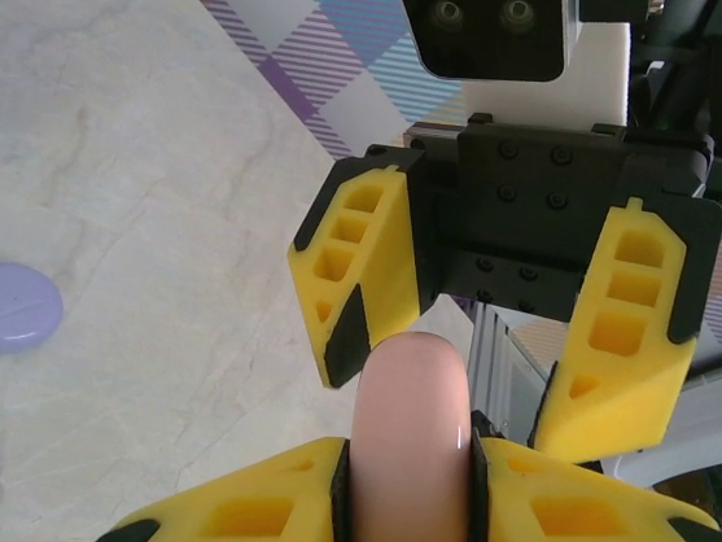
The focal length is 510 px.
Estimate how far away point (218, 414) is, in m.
0.35
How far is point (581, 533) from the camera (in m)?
0.07
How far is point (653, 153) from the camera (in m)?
0.14
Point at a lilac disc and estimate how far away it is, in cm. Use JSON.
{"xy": [23, 306], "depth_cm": 26.5}
